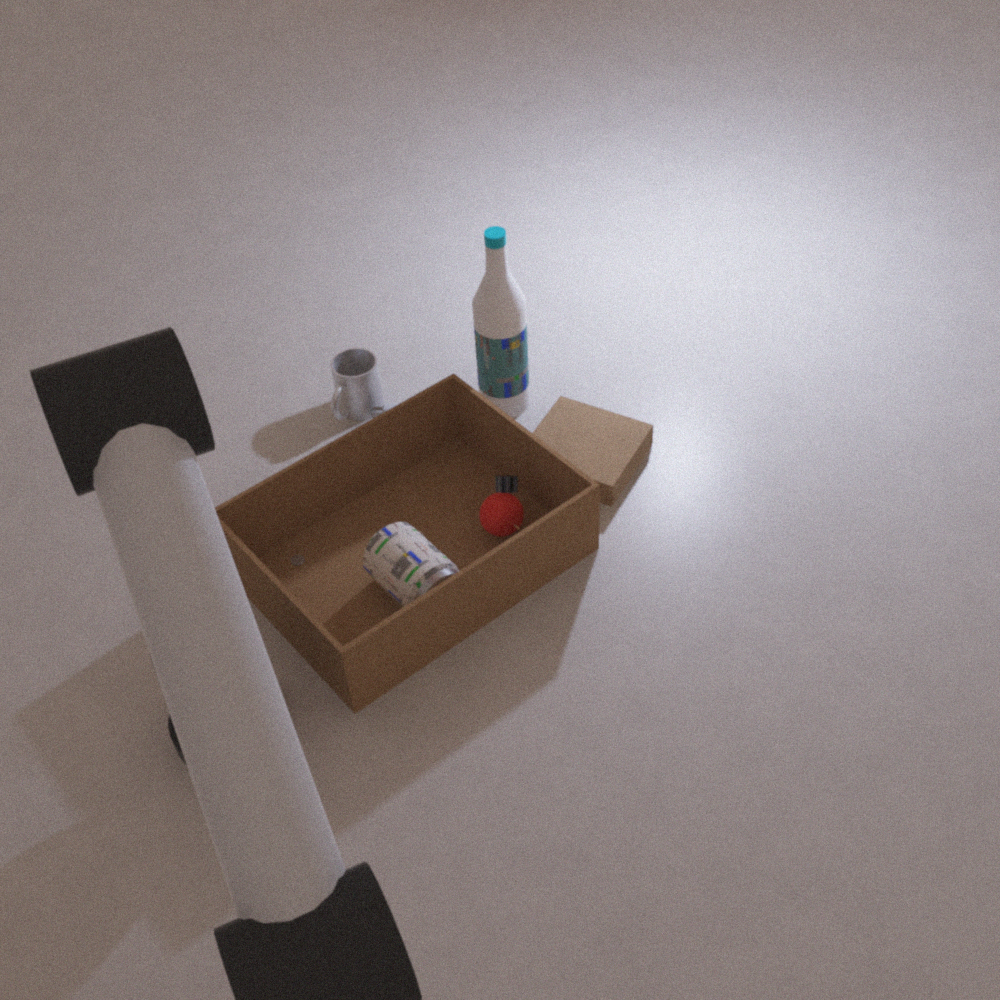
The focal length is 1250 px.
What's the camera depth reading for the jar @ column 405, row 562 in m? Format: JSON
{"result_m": 1.56}
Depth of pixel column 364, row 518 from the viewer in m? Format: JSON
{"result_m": 1.73}
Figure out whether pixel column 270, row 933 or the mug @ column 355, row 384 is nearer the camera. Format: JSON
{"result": "pixel column 270, row 933"}
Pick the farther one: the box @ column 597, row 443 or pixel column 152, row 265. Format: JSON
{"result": "pixel column 152, row 265"}
